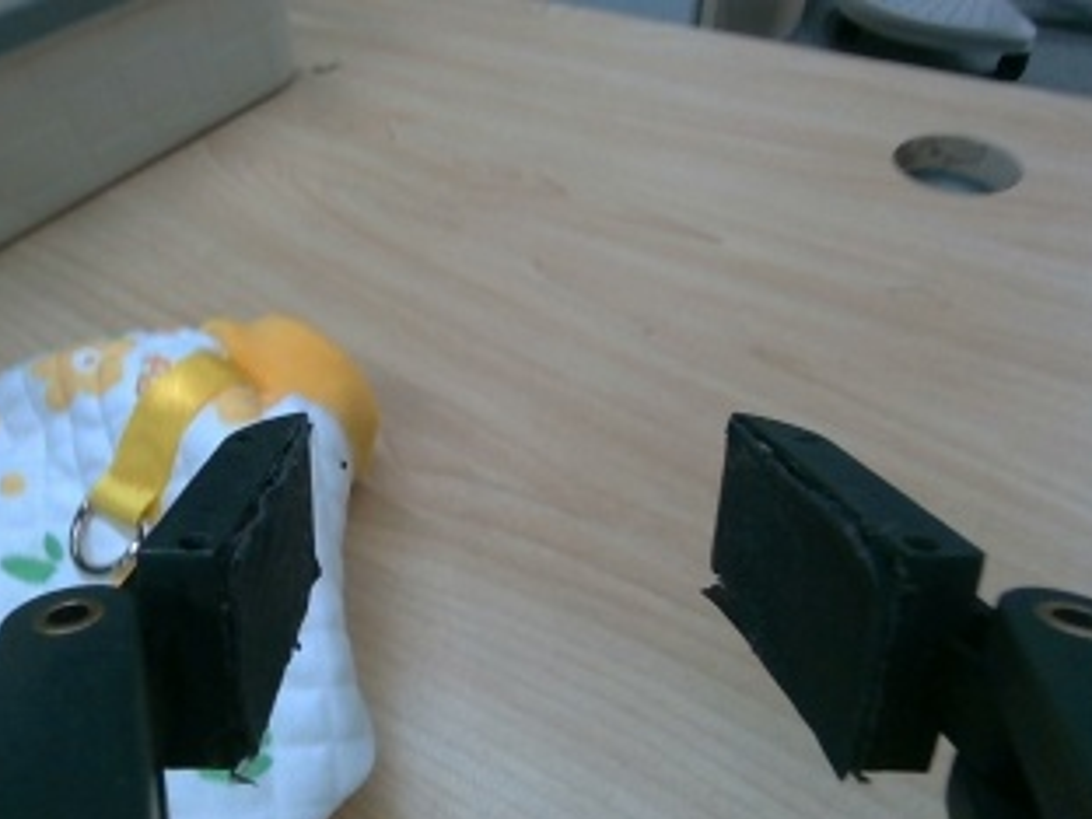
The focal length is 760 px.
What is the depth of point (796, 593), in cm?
8.2
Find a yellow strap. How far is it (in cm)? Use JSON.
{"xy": [180, 393], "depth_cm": 18.3}
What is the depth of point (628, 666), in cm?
19.1
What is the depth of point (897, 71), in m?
0.39
